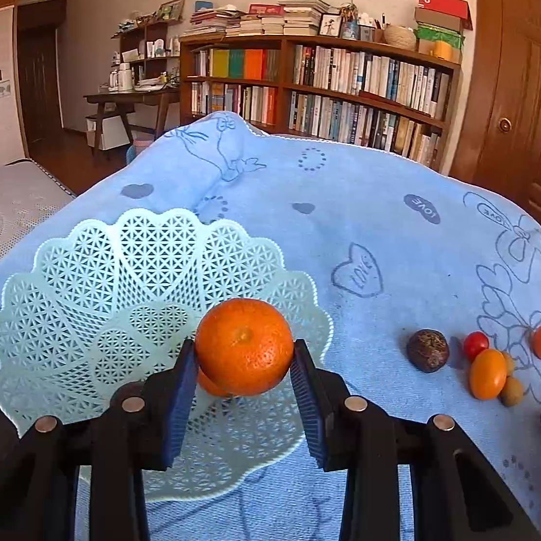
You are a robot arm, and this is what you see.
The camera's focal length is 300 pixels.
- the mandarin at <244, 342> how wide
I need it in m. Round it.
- 0.04 m
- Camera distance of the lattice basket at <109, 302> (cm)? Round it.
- 22 cm
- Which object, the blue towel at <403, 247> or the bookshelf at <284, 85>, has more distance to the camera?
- the bookshelf
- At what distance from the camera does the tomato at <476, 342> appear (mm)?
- 202 mm
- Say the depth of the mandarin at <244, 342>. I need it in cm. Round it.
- 10 cm
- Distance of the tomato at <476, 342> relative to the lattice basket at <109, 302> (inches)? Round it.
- 13 in
